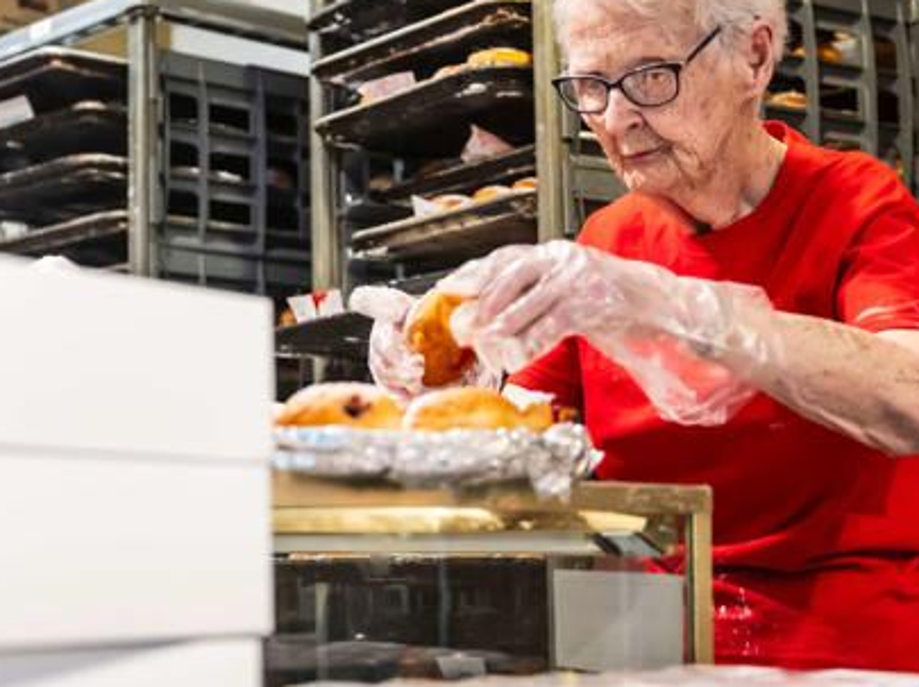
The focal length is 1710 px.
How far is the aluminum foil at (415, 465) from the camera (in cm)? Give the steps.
Edge pixels: (273, 461), (596, 461)
True span ≈ 24.0 cm
Span in the image = 596 - 273 = 323 px
Depth = focal length * true span / span in the image = 1710 * 24.0 / 323 = 127.1 cm
